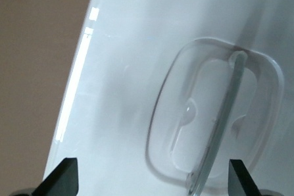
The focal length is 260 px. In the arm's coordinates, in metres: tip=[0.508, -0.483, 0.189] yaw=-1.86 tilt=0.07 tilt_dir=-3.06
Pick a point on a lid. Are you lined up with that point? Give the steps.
Lid: pixel (149, 39)
Going straight down, the gripper lands at: (156, 133)
Error right in the picture ≈ -0.004 m
Error up in the picture ≈ 0.078 m
Picture right, in the arm's axes = (cos(yaw), sin(yaw)) = (cos(-1.86), sin(-1.86)) = (-0.285, -0.958)
Picture up, in the arm's axes = (-sin(yaw), cos(yaw)) = (0.958, -0.285)
Move = error right · picture right + error up · picture up = -0.004 · (-0.285, -0.958) + 0.078 · (0.958, -0.285) = (0.076, -0.018) m
Goal = tip + move = (0.508, -0.483) + (0.076, -0.018) = (0.584, -0.501) m
Length of the move = √(0.076² + (-0.018)²) = 0.078 m
Lined up (within 0.02 m)? 0.078 ≥ 0.02, so no
